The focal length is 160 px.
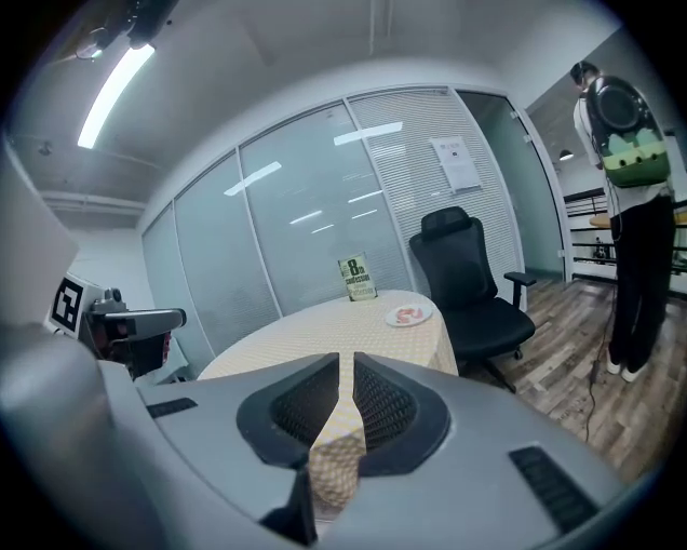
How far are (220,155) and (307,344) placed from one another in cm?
193.4

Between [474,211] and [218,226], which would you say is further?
[218,226]

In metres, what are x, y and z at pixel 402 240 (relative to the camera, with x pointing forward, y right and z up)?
(1.149, 0.432, 0.254)

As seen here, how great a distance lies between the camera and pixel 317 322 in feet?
2.500

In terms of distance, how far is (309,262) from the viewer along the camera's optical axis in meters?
1.246

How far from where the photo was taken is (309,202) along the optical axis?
3.914ft

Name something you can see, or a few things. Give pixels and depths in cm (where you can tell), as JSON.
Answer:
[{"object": "plate", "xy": [409, 317], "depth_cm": 49.1}, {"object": "green-and-white sign card", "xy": [355, 278], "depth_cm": 88.1}, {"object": "backpack", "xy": [634, 161]}]

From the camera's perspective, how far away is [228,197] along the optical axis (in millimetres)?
1256

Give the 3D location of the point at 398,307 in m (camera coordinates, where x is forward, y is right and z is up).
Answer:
(0.614, 0.213, -0.127)

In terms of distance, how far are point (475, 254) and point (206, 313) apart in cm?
242.8

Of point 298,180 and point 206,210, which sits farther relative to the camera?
point 206,210

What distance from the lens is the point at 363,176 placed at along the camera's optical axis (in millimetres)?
1128

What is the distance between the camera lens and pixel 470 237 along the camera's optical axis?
2.970ft

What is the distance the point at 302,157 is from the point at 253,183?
489 millimetres

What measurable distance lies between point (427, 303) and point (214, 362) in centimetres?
93.7

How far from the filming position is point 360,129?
1.075m

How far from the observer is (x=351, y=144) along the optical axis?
1.103m

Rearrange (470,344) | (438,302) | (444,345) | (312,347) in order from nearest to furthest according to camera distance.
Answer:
(444,345) < (312,347) < (470,344) < (438,302)
